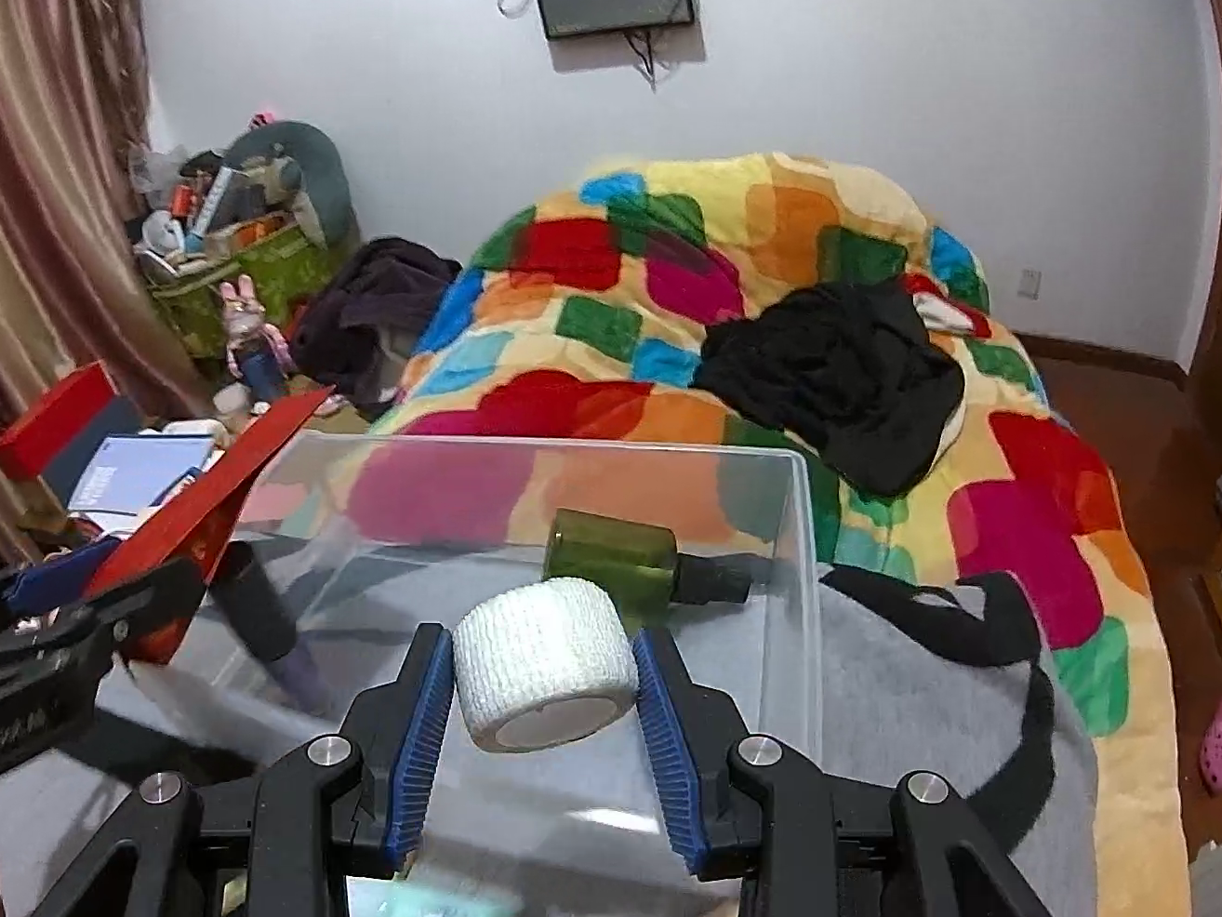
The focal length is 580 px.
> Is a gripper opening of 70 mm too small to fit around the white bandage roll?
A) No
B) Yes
A)
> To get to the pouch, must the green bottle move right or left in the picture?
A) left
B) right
A)
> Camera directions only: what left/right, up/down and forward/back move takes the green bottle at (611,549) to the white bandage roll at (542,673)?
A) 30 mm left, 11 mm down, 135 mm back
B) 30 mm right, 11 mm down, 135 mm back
A)
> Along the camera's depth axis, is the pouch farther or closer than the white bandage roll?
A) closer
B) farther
B)
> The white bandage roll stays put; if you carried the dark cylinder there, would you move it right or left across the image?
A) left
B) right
B)
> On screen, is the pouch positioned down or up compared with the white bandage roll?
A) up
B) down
A)
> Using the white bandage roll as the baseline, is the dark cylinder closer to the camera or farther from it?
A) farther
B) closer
A)
